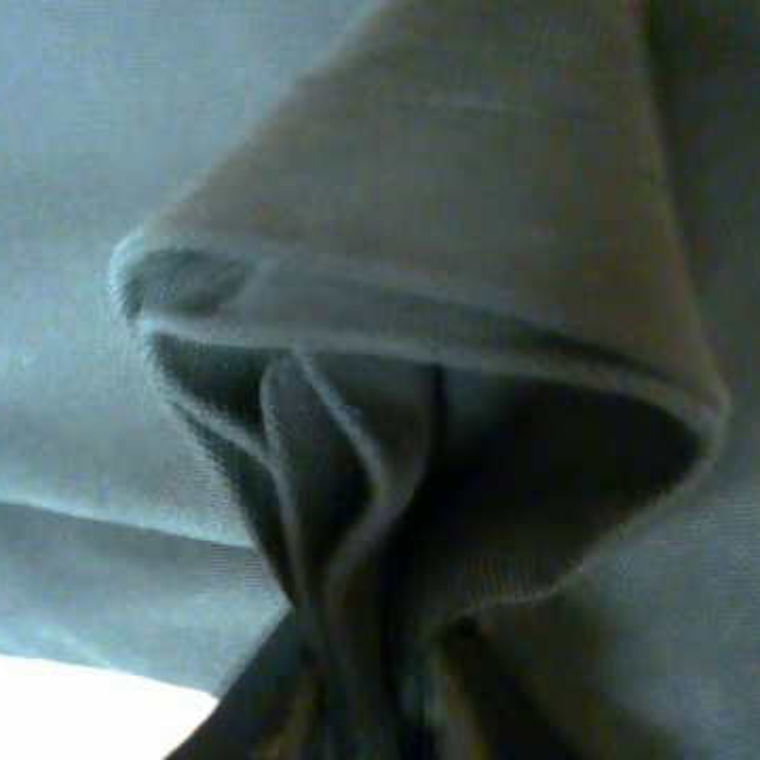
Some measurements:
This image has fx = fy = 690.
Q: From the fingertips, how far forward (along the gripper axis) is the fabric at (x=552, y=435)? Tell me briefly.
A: About 1.6 cm, forward only.
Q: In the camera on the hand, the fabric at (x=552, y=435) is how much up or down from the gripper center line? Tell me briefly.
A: 2.2 cm up in the wrist view.
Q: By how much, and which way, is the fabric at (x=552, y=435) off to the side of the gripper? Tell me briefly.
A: 2.6 cm right, more or less.
